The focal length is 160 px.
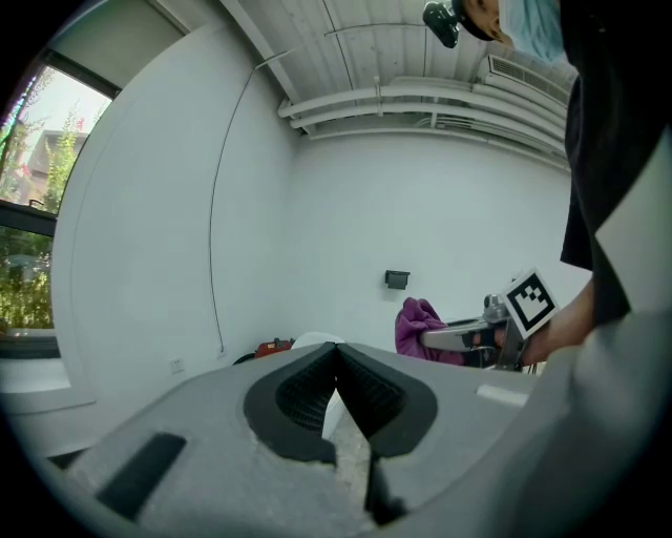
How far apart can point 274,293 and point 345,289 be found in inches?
27.69

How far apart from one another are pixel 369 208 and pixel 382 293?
2.413 feet

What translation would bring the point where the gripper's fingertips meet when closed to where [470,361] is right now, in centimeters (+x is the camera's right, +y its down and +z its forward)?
(19.1, 8.8, 6.2)

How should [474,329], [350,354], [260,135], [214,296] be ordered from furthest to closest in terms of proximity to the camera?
1. [260,135]
2. [214,296]
3. [474,329]
4. [350,354]

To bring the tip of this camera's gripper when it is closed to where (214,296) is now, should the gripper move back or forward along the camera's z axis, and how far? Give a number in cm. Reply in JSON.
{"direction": "forward", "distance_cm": 76.0}

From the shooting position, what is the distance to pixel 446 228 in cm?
114.2

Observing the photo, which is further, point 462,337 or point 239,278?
point 239,278

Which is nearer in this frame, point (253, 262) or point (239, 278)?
point (239, 278)

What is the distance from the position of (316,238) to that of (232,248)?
0.71 metres

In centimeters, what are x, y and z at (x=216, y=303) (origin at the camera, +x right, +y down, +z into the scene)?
(-78.1, 24.0, 88.6)

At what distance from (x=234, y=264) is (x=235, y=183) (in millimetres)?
576

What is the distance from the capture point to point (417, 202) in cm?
122.1

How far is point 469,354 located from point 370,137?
6.310 ft

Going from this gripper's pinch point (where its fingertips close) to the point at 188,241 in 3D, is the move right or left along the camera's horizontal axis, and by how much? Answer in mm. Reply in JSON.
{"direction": "left", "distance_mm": 821}

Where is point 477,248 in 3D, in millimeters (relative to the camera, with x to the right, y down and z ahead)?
(1172, -150, 1061)

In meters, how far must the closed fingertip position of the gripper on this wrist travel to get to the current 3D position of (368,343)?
1.30

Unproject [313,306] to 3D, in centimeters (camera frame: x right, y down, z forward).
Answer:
(-20.3, 35.7, 139.2)

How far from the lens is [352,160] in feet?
4.61

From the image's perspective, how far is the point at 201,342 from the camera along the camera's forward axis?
0.76 m

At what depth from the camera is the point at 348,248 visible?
1.35m

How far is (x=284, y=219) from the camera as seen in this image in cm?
153.7

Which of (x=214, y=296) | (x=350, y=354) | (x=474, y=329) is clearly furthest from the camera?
(x=214, y=296)

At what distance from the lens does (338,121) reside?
4.884 feet

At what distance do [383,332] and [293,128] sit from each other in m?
2.28

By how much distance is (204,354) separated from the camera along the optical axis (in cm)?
77.0

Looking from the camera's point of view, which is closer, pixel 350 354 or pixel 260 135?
pixel 350 354

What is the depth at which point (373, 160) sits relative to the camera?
1.35 m
